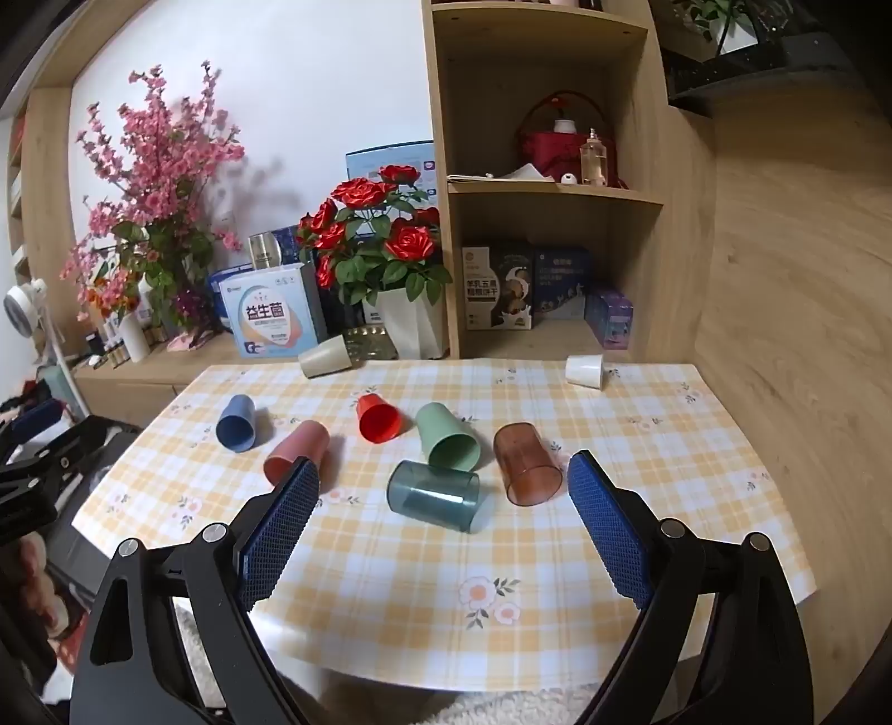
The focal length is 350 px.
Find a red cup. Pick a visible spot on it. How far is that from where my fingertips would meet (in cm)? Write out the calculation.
Where the fingertips would meet: at (443, 465), depth: about 12.9 cm
Red cup: at (379, 419), depth: about 52.0 cm
Ahead = object depth - fingertip depth = 52.0 - 12.9 = 39.1 cm
Right of the fingertips: about -9.4 cm
Down from the fingertips: about 3.8 cm
Total distance = sqrt(ahead^2 + right^2 + down^2) = sqrt(39.1^2 + (-9.4)^2 + 3.8^2) = 40.4 cm
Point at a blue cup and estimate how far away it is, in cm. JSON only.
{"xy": [237, 429], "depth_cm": 52.4}
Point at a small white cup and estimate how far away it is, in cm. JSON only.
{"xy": [583, 368], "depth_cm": 56.8}
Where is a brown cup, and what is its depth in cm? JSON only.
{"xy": [531, 477], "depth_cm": 36.1}
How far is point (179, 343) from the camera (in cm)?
102.0
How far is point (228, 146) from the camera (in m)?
0.672
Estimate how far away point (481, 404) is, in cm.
57.6
